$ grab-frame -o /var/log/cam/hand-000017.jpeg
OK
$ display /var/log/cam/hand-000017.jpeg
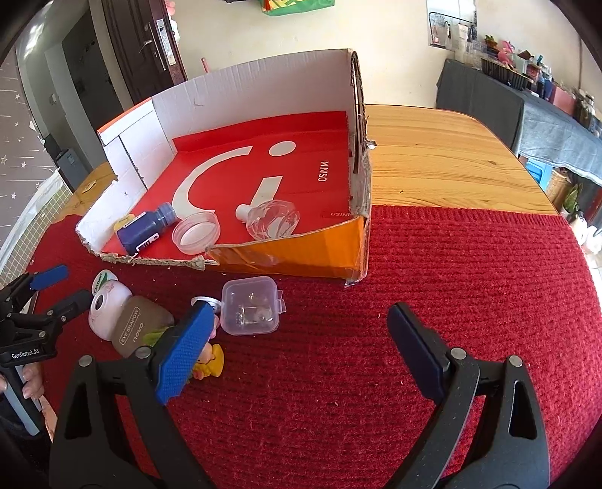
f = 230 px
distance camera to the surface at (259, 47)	30.2 inches
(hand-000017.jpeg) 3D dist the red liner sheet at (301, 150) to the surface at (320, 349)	7.4 inches
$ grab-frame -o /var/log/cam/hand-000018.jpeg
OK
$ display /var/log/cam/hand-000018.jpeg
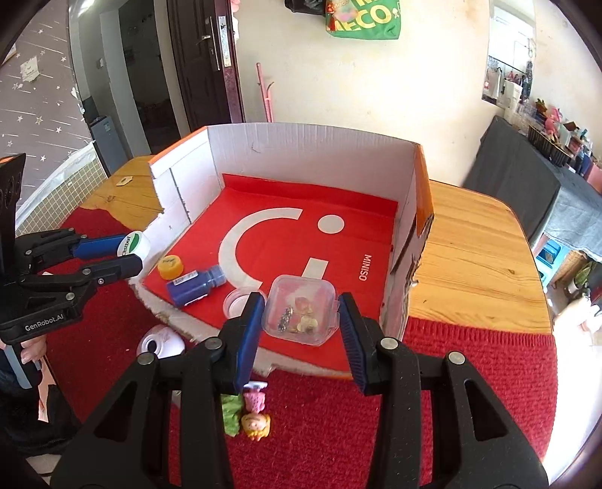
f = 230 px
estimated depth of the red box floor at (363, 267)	8.5 inches
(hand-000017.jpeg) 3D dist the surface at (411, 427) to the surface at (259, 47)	47.8 inches
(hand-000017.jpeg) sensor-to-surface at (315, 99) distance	8.5 inches
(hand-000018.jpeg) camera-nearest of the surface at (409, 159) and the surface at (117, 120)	The surface at (409, 159)
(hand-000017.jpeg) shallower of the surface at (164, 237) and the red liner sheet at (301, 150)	The surface at (164, 237)
